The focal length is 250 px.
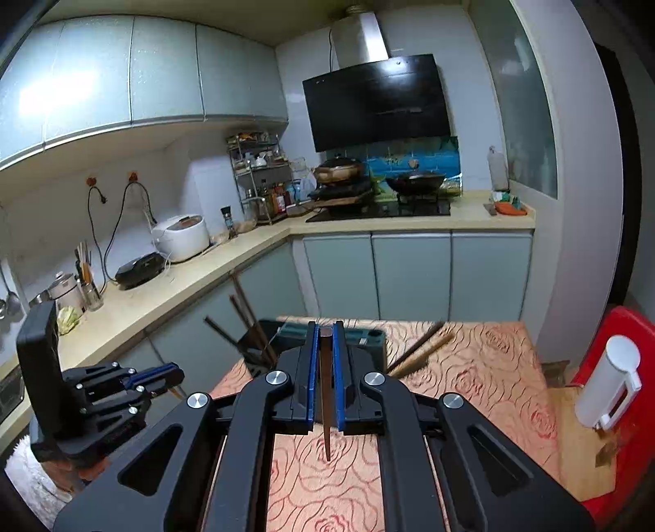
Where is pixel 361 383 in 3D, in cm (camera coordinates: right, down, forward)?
(1.2, 3.8, 7.7)

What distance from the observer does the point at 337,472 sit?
0.27m

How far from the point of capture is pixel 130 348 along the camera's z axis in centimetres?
57.0

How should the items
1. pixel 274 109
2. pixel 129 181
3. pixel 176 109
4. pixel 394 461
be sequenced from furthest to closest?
pixel 274 109 → pixel 129 181 → pixel 176 109 → pixel 394 461

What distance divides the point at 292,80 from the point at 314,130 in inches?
19.40

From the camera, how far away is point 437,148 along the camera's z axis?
1279 millimetres

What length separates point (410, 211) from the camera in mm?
1159

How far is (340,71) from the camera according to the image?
118.2cm

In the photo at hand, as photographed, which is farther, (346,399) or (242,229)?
(242,229)

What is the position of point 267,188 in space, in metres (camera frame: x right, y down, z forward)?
(-0.370, -0.511, 1.531)

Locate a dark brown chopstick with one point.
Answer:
(326, 413)

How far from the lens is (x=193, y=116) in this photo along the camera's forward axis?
92.5 centimetres

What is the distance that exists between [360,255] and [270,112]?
44.22 inches

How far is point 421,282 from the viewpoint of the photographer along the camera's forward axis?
3.652 feet

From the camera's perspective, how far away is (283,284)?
1290mm

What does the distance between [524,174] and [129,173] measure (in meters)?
2.05

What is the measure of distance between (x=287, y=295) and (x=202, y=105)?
1103 millimetres

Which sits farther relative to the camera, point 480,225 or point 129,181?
point 129,181
